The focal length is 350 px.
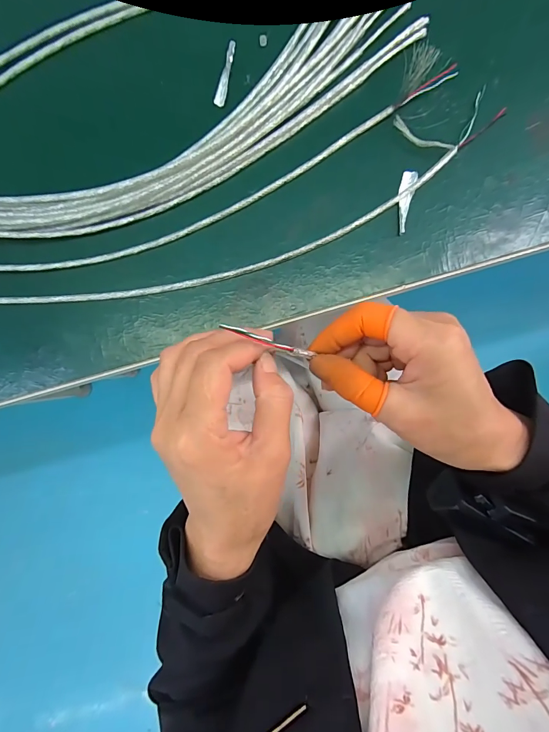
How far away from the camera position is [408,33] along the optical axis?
0.817 feet

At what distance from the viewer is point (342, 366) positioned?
0.644 feet

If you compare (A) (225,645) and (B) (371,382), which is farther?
(A) (225,645)

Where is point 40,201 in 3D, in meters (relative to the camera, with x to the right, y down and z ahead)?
(-0.169, -0.119, 0.256)

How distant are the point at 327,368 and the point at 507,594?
14.8 centimetres

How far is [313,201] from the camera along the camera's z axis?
26.2 centimetres

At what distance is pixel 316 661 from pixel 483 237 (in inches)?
11.44

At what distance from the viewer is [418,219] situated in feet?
0.842

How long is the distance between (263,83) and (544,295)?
1.151 meters

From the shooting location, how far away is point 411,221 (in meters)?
0.257

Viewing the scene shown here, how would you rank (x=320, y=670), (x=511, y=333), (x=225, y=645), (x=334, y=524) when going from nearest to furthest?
(x=320, y=670)
(x=225, y=645)
(x=334, y=524)
(x=511, y=333)

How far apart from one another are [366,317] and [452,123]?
7.04 inches

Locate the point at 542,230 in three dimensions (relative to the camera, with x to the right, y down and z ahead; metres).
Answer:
(0.190, -0.096, 0.251)

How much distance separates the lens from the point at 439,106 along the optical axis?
0.257 meters

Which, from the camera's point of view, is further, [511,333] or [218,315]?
[511,333]

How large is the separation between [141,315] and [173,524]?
150 millimetres

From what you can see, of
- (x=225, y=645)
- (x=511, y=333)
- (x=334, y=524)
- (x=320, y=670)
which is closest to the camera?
(x=320, y=670)

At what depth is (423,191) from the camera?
0.836ft

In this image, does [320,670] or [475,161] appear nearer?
[320,670]

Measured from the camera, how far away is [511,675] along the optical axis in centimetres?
15.7

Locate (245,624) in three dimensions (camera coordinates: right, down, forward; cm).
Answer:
(-2.0, 18.2, 24.9)

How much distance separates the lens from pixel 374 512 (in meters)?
0.338

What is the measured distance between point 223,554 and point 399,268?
222 millimetres
